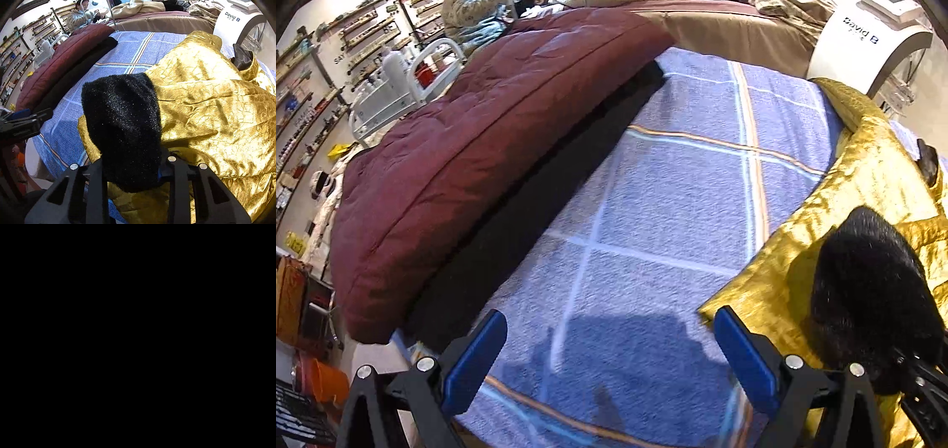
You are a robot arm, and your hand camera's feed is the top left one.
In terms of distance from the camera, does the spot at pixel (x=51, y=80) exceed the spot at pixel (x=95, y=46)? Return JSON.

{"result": false}

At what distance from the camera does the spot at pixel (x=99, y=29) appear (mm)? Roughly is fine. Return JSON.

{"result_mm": 307}

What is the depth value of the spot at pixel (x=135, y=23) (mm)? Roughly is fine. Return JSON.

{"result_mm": 810}

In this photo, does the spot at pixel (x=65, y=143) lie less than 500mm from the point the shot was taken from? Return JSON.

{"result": true}

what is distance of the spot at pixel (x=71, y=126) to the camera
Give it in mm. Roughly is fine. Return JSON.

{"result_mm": 250}

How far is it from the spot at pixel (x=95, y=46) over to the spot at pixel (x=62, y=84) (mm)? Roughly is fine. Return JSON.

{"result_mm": 186}

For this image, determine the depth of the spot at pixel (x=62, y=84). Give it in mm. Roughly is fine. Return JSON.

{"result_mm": 299}

